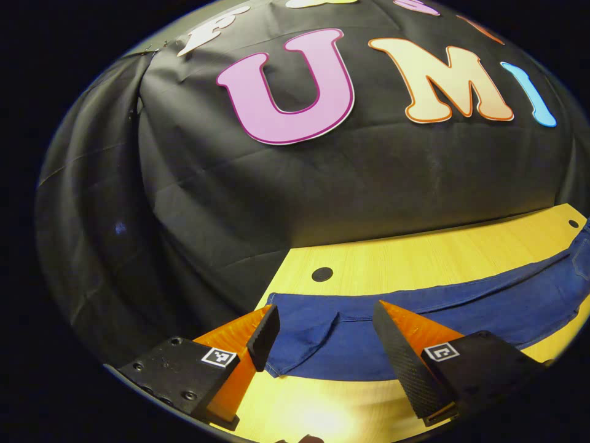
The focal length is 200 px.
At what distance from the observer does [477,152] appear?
0.907ft

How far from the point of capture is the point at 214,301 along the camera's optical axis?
0.712 m

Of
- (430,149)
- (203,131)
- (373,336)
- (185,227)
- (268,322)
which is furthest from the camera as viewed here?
(185,227)

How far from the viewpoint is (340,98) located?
0.996 ft

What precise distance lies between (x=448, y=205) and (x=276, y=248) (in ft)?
1.655

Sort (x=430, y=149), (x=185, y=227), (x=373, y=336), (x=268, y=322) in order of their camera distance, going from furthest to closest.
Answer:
(x=185, y=227) → (x=430, y=149) → (x=373, y=336) → (x=268, y=322)

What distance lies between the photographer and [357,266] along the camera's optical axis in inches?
17.46

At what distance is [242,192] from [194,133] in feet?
0.768

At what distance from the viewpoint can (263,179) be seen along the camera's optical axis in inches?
18.35

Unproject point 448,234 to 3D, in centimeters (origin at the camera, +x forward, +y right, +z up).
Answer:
(39.8, 39.9, -3.8)

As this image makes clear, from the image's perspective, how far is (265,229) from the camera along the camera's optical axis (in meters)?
0.556

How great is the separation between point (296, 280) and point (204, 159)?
0.431 m

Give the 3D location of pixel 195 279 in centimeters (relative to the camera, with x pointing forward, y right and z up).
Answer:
(67.6, -39.8, -24.9)

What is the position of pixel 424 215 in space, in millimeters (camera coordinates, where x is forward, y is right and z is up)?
(413, 320, 18)

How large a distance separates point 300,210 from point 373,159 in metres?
0.226

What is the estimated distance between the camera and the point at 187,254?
0.636 m

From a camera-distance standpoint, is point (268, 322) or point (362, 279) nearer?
point (268, 322)

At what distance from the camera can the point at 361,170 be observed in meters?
0.394

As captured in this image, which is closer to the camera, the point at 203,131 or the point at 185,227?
the point at 203,131

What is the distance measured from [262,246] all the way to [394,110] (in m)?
0.536

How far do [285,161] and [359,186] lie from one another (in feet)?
0.587

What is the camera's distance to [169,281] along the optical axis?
59.7cm

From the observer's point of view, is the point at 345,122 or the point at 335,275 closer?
the point at 345,122
